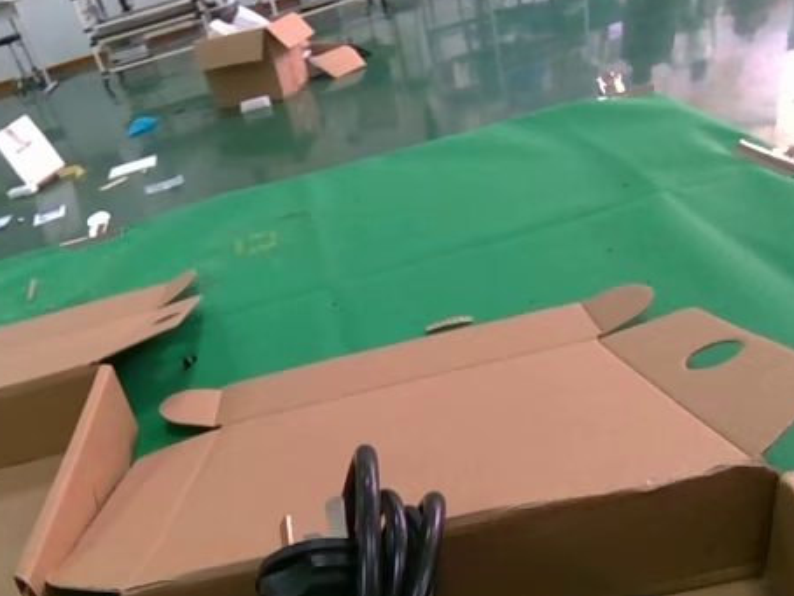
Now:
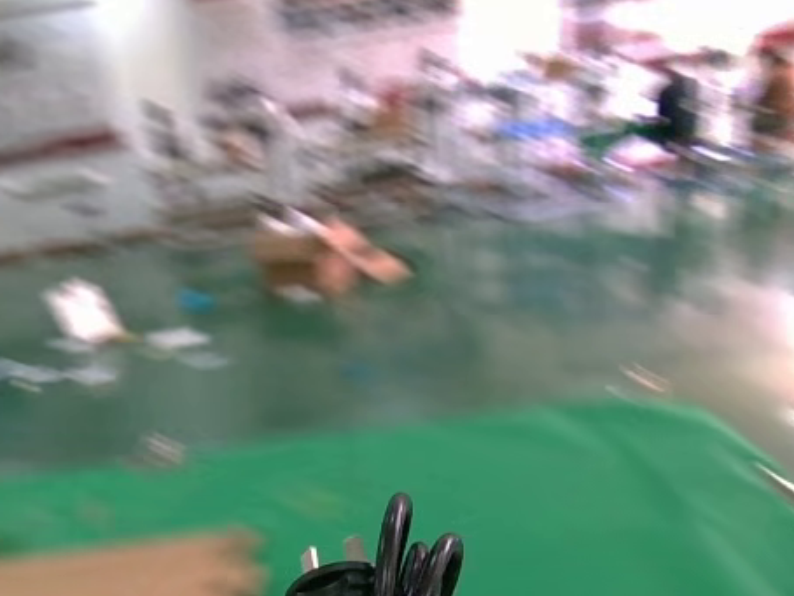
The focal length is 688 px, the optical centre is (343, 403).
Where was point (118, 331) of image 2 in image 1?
[60, 165]
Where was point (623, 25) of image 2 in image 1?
out of view
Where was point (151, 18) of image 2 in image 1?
out of view
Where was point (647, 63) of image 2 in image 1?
out of view
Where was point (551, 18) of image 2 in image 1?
out of view
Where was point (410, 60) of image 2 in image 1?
out of view
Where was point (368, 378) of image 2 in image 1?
hidden
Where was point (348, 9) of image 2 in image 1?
out of view
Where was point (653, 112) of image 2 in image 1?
out of view
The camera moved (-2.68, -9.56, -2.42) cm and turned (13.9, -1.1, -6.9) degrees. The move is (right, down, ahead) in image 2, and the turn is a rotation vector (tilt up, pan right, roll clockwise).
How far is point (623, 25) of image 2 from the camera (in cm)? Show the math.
Match in image 1: out of view, so can't triangulate
Depth by eye ≈ 532.1 cm
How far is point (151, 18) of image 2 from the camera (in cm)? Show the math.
Match in image 1: out of view, so can't triangulate
Depth by eye ≈ 522.4 cm
